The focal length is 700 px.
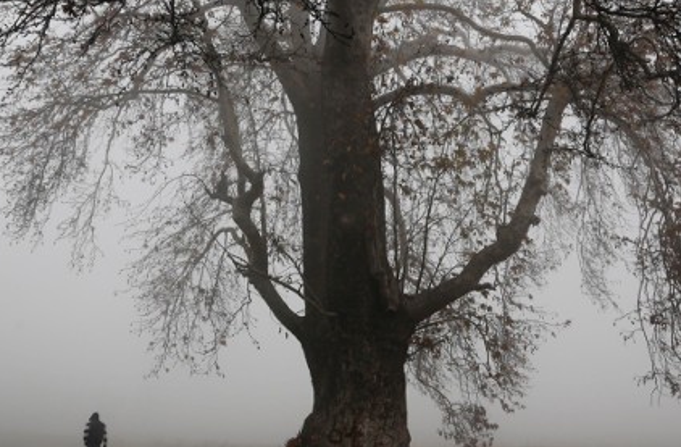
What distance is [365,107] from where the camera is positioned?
9.88m

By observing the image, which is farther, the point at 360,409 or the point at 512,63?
the point at 512,63

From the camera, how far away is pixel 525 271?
13.1 m

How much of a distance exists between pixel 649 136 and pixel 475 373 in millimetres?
5570

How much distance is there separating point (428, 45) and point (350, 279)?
552 cm

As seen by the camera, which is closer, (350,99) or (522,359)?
(350,99)

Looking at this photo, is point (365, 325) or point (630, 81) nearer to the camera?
point (630, 81)

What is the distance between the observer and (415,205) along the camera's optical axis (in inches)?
435

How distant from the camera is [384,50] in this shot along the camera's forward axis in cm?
1044

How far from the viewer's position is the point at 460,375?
1387 cm

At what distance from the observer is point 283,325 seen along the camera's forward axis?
10.9 m

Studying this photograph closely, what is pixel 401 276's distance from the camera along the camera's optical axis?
419 inches

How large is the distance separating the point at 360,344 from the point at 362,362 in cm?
24

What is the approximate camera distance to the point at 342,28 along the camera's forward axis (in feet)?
31.2

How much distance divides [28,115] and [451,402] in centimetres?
967

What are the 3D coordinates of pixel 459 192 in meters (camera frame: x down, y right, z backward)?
(-0.47, 1.82, -10.56)

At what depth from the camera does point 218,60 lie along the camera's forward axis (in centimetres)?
673

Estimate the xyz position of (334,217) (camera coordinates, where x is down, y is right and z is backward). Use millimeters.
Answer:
(-95, -74, -9801)

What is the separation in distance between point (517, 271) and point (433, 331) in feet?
5.89

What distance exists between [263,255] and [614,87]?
5896 mm

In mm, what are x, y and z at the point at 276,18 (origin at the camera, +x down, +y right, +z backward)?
(-1870, -579, -6299)

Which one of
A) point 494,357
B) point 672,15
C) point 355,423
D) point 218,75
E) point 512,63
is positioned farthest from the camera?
point 512,63

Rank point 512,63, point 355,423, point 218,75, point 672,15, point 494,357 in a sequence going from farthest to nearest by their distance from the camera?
point 512,63
point 494,357
point 355,423
point 218,75
point 672,15
